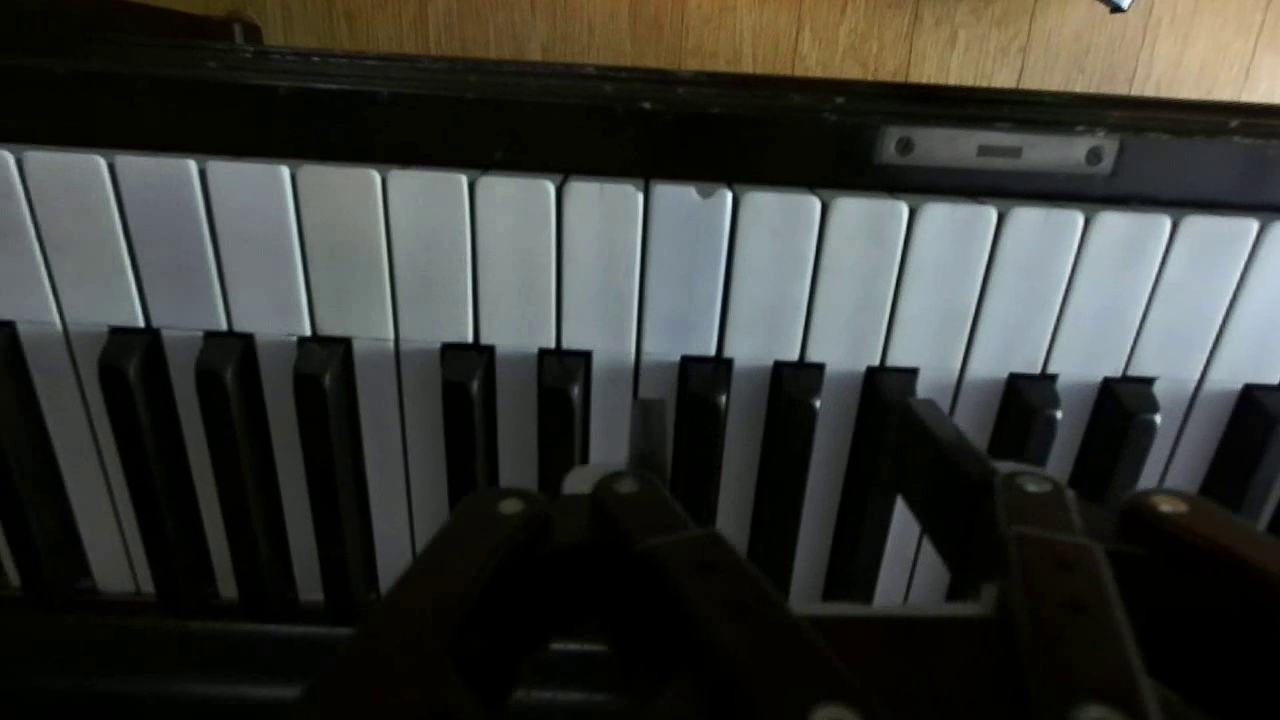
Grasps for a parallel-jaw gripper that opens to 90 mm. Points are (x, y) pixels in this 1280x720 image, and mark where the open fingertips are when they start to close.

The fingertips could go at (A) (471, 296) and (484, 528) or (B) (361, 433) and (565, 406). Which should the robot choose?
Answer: A

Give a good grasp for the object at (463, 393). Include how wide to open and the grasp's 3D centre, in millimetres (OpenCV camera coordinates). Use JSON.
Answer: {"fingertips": [[455, 276], [478, 541]], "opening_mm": 88, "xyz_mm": [-52, 17, 218]}

